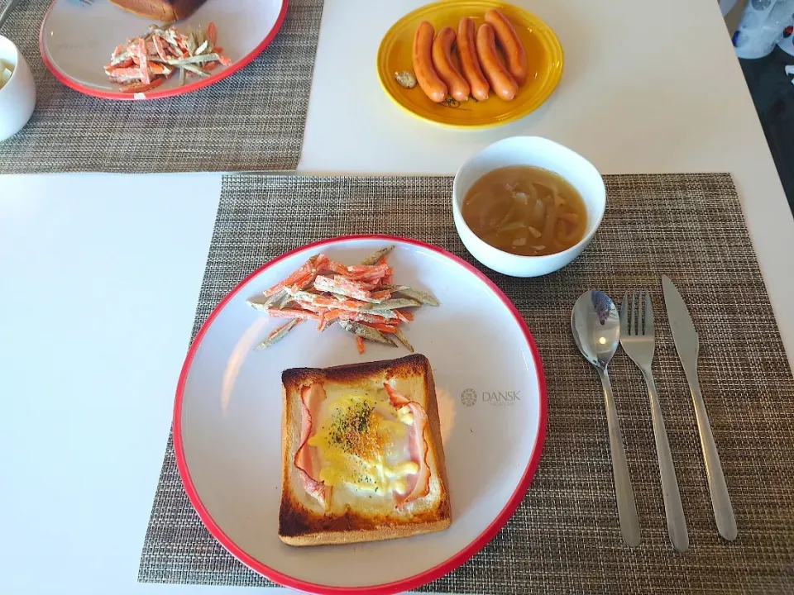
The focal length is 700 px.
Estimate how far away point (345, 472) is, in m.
0.45
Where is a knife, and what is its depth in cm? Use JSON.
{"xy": [701, 416], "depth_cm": 47.6}
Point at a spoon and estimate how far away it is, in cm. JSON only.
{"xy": [600, 354], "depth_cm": 50.1}
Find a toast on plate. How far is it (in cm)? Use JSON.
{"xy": [361, 454], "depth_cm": 44.6}
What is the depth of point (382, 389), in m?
0.48
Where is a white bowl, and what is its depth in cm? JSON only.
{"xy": [540, 159], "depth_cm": 53.5}
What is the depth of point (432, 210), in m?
0.58
